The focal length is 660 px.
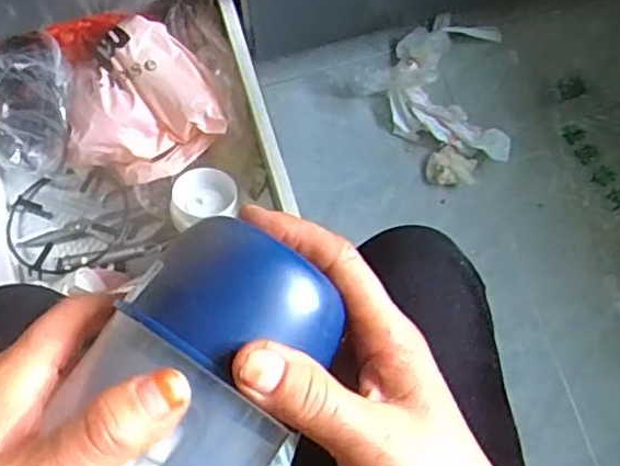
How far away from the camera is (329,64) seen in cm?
111.2

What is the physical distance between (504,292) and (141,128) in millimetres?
569

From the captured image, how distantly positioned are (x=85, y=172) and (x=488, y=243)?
603 millimetres

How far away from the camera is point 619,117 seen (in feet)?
3.455

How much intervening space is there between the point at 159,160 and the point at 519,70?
24.79 inches

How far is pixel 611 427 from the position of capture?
946 millimetres

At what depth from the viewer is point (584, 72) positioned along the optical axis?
110.0cm

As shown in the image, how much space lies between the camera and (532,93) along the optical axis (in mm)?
1112

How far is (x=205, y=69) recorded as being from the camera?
871 mm

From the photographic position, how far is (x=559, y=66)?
43.62 inches

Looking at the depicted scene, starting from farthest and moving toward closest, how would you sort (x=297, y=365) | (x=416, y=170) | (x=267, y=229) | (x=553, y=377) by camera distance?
(x=416, y=170)
(x=553, y=377)
(x=267, y=229)
(x=297, y=365)

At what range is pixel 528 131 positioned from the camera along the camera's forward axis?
1.094 metres

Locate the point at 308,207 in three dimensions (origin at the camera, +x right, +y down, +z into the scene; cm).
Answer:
(-0.3, -4.0, 104.2)

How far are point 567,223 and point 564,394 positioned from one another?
0.858 ft

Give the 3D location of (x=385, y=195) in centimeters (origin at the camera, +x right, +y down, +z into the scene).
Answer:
(12.0, -6.0, 106.3)

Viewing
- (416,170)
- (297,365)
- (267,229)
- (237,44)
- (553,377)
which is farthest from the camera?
(416,170)

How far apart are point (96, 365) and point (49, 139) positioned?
703 mm

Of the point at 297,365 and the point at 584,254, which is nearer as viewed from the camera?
the point at 297,365

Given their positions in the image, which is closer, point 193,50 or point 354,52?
point 193,50

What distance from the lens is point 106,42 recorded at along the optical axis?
0.857 meters

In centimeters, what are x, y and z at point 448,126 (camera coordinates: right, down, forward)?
(22.1, -17.0, 105.6)

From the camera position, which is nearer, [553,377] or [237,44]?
[237,44]

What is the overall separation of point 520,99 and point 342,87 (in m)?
0.301
